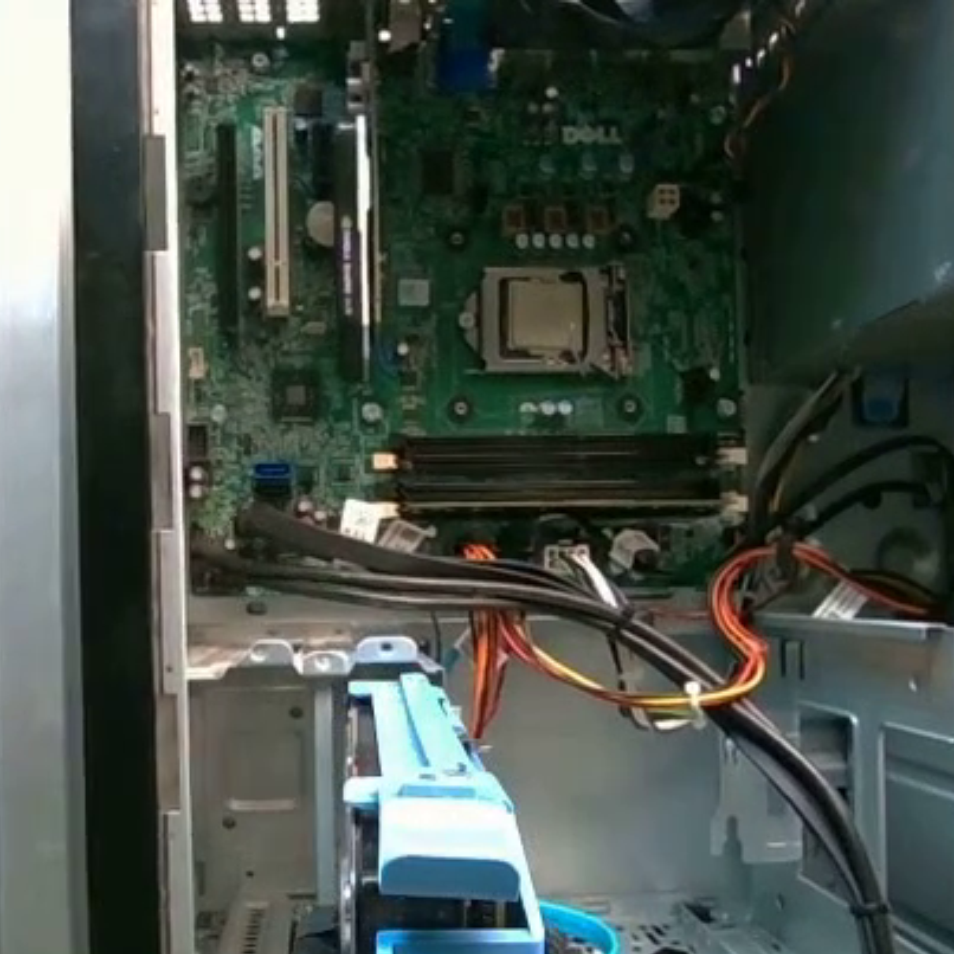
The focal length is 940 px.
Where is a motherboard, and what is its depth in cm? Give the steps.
Location: (460, 282)
Opposite edges: (455, 535), (463, 59)
Apparent size = sqrt((463 - 455)^2 + (535 - 59)^2) = 476 px
Physical size ≈ 20.5 cm
Distance from the camera = focal length * physical size / apparent size = 940 * 20.5 / 476 = 40.5 cm
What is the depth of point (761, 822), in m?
0.369
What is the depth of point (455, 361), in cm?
40.7
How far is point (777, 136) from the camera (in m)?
0.390
